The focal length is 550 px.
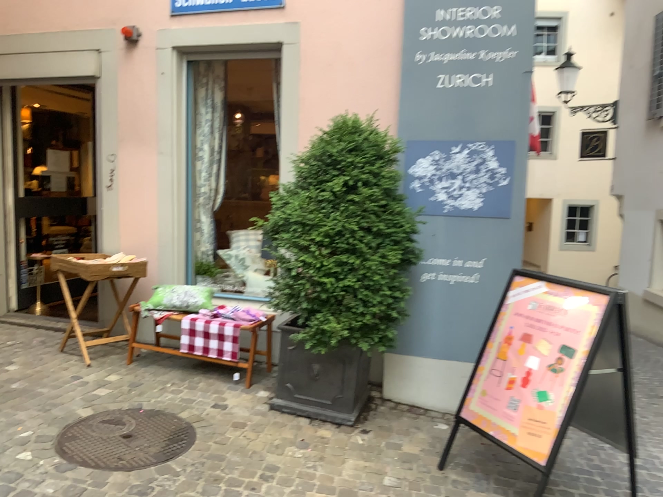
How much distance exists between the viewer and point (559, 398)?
251 cm

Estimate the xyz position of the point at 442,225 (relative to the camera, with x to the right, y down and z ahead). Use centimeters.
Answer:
(78, -16, 370)

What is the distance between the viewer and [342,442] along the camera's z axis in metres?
3.10

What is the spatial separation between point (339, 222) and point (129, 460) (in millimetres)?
1588

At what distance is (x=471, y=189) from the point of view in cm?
363

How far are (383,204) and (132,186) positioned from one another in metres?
2.46

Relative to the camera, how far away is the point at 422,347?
3.77m

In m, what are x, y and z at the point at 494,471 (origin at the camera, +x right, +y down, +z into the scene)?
(0.90, 1.18, 2.94)

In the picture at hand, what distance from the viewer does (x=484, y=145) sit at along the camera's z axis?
3.62 meters

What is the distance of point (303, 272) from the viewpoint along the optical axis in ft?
10.2

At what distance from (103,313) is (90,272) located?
0.96m

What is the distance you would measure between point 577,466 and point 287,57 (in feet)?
10.8

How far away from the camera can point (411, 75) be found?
378cm

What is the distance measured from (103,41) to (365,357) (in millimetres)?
3479

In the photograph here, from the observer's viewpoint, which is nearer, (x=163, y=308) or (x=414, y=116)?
(x=414, y=116)

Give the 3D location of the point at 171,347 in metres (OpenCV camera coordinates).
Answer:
(-1.18, 0.75, 4.22)

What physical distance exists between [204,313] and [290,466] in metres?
1.49

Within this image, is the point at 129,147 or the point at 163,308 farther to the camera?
the point at 129,147

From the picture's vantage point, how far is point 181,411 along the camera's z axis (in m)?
3.33

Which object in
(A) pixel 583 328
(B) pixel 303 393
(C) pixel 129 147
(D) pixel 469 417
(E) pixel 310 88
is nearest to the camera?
(A) pixel 583 328

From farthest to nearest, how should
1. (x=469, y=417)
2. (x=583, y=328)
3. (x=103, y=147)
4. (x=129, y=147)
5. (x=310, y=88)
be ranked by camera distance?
1. (x=103, y=147)
2. (x=129, y=147)
3. (x=310, y=88)
4. (x=469, y=417)
5. (x=583, y=328)

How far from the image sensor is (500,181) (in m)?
3.62

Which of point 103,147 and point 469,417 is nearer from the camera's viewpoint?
point 469,417
